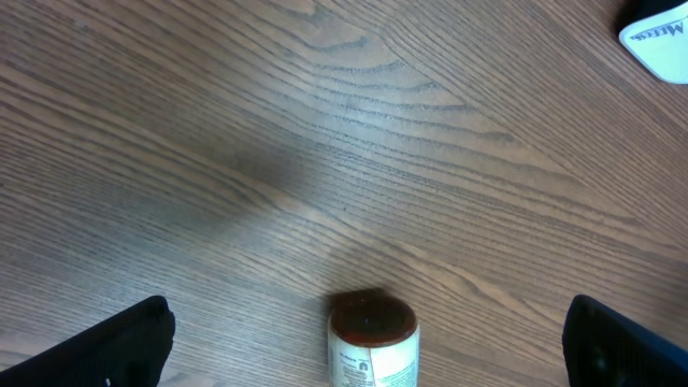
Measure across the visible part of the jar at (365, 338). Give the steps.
Real span ≈ 6.5 cm
Edges: (327, 338), (419, 338)
Span in pixels = 419 - 327 = 92 px
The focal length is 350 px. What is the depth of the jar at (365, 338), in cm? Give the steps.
Depth = focal length * real span / span in pixels = 350 * 6.5 / 92 = 24.7 cm
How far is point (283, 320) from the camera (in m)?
0.278
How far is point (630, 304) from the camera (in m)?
0.377
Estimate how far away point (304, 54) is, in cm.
23.3
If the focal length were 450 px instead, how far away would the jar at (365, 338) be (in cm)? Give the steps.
Depth = focal length * real span / span in pixels = 450 * 6.5 / 92 = 31.8 cm
